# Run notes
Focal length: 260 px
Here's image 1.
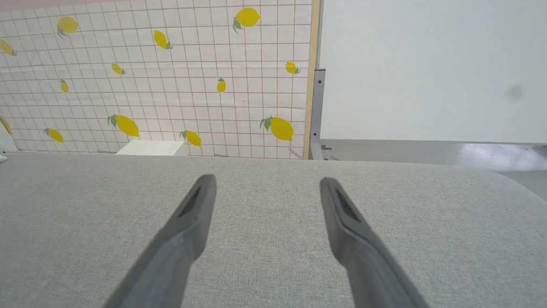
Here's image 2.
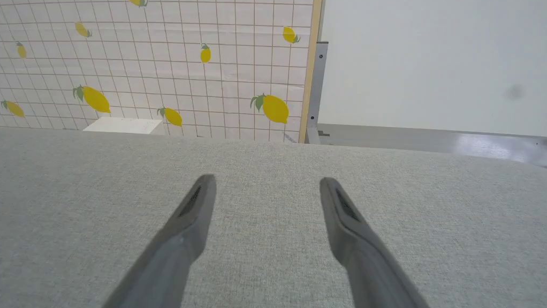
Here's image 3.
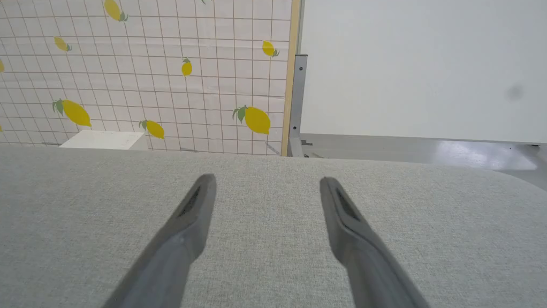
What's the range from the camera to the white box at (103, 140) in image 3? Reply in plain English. Roughly 0.784 m from the viewpoint.
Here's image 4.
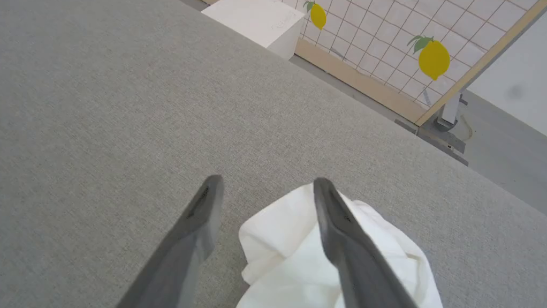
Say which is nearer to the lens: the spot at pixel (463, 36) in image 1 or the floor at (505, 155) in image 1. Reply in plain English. The spot at pixel (463, 36) in image 1 is closer to the camera.
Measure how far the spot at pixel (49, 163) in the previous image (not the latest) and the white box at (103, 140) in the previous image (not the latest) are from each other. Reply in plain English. Somewhere around 0.570 m.
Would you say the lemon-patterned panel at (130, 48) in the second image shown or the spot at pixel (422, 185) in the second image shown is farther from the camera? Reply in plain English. The lemon-patterned panel at (130, 48) in the second image shown, by depth.
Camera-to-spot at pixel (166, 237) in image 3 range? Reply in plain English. Roughly 0.071 m from the viewpoint.
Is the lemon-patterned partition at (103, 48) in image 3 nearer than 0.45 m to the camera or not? no
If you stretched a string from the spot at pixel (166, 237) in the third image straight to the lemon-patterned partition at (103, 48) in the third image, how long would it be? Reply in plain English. 0.831 m or so.
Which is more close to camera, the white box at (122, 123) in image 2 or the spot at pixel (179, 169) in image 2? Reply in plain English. The spot at pixel (179, 169) in image 2, by the look of it.
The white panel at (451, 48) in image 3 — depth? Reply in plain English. Its depth is about 0.854 m.
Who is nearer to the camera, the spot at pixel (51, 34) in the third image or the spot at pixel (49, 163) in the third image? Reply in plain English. It's the spot at pixel (49, 163) in the third image.
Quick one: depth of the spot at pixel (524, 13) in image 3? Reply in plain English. That's 0.801 m.
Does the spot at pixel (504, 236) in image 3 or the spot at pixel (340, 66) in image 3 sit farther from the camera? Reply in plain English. That's the spot at pixel (340, 66) in image 3.
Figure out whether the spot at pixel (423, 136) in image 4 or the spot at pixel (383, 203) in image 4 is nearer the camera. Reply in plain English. The spot at pixel (383, 203) in image 4 is closer.
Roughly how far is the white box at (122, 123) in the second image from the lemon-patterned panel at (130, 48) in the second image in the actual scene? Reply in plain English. approx 0.239 m
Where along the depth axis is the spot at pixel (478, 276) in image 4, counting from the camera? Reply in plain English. 0.241 m.
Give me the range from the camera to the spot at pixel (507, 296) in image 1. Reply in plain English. It's roughly 0.233 m from the lens.
